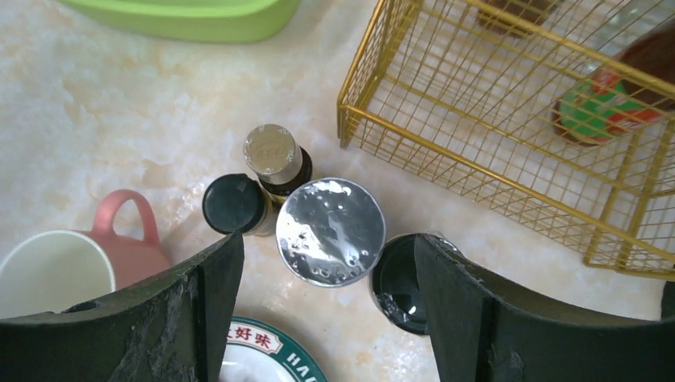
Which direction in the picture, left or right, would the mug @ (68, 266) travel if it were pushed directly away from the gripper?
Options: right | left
left
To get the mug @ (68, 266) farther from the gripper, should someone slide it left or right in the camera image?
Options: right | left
left
